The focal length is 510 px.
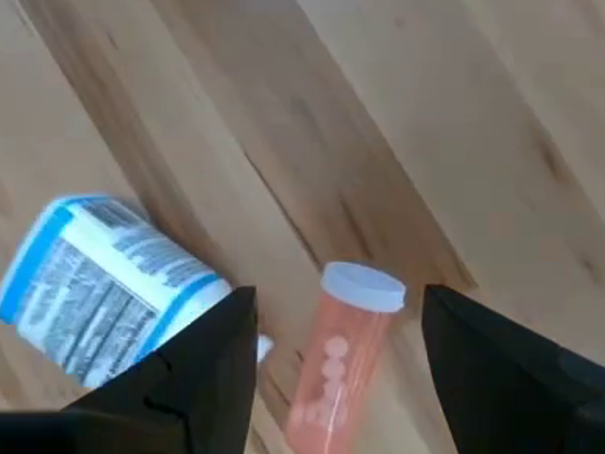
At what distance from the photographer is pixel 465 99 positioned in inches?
6.63

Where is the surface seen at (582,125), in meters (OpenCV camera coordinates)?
(0.090, -0.033, 0.162)

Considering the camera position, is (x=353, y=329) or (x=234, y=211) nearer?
(x=353, y=329)

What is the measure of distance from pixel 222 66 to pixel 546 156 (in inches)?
4.58

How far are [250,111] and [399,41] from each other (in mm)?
57

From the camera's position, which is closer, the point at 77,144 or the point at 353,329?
the point at 353,329

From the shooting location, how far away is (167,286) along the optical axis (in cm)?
15.3

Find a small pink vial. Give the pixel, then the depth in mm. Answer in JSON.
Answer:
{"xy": [336, 359], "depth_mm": 169}

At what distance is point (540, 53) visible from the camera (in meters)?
0.16

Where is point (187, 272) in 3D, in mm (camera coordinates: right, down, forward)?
(-36, 14, 158)

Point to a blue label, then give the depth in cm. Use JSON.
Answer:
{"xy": [103, 289], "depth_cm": 15.4}

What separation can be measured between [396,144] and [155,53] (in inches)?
3.78

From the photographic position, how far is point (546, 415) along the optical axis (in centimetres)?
6.4

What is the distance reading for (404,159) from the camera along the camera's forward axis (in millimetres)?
174

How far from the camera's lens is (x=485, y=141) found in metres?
0.17

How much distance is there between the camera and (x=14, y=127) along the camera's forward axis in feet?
0.66

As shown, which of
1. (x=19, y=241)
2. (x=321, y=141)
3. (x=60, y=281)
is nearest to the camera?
(x=60, y=281)

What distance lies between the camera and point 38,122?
20.0 centimetres

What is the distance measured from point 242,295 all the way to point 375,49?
0.362 feet
